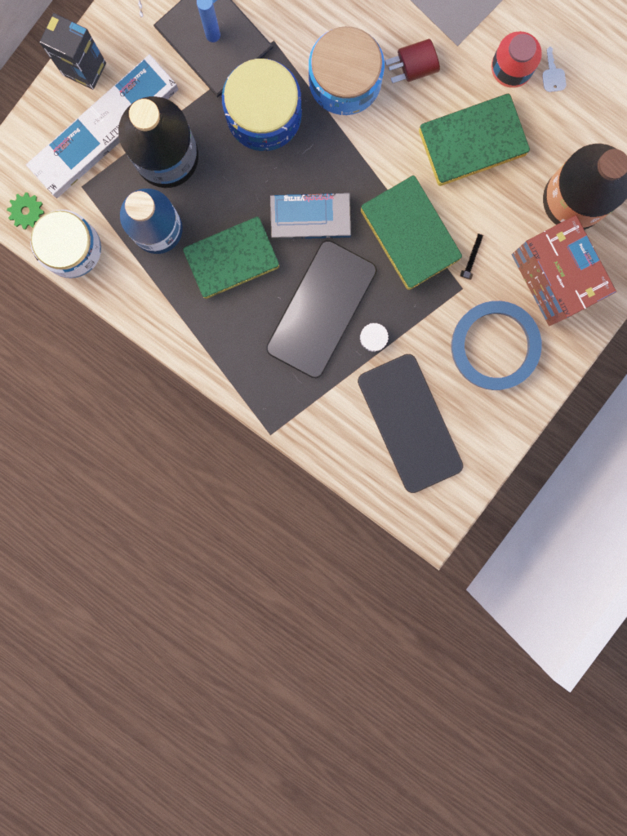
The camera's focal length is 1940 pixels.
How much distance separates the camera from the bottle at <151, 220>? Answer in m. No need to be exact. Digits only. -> 2.1
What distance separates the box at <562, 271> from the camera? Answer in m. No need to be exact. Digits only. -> 2.1
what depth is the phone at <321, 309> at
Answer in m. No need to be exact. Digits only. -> 2.3
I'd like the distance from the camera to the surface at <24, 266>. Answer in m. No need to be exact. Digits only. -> 2.9
